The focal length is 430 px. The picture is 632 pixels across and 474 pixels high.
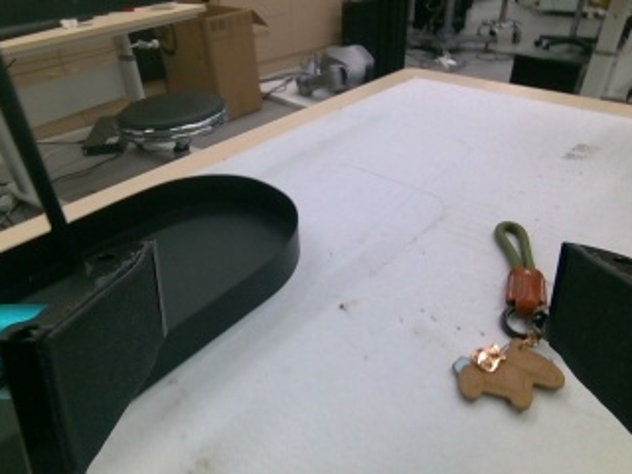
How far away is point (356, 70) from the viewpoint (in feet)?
8.079

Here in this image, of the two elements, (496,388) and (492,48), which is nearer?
(496,388)

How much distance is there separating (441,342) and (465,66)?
340.7cm

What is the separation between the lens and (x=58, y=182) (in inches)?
75.21

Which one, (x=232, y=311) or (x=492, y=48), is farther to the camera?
(x=492, y=48)

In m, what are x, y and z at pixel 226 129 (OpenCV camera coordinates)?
(-0.485, -0.581, 2.310)

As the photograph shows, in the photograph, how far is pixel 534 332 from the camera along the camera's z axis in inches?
10.07

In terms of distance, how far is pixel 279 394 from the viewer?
0.235 meters

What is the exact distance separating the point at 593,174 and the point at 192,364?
410 millimetres

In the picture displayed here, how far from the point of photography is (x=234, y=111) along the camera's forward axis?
240.1cm

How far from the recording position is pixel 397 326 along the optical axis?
0.273 metres

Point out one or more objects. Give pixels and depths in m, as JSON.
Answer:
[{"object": "tray", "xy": [230, 241], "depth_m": 0.351}, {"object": "keychain", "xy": [516, 326], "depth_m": 0.267}]

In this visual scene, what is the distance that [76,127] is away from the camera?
7.768 feet

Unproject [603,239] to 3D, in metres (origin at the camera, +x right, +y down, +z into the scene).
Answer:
(0.227, 0.002, 0.338)

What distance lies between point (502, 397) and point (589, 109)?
0.509m

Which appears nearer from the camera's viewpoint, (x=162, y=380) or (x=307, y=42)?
(x=162, y=380)

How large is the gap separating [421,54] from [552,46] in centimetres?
99.5

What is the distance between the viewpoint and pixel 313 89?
8.640ft
